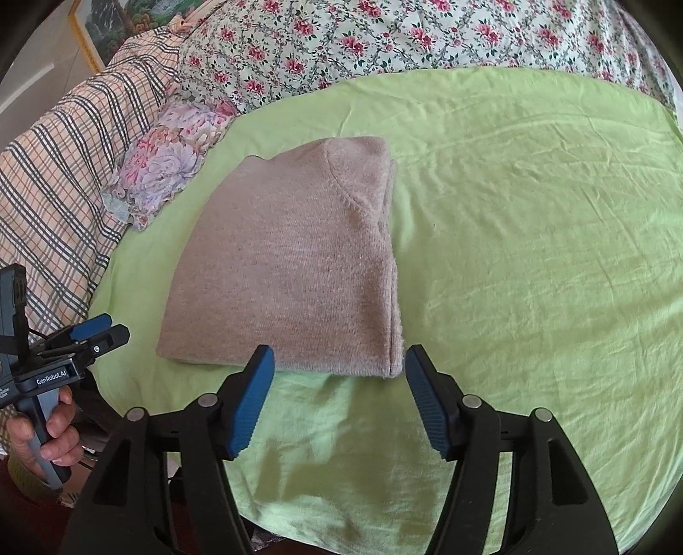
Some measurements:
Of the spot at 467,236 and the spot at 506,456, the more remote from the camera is the spot at 467,236.
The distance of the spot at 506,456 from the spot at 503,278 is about 121 millimeters.
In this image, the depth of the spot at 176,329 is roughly 214 millimeters.
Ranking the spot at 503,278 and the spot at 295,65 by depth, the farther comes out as the spot at 295,65.
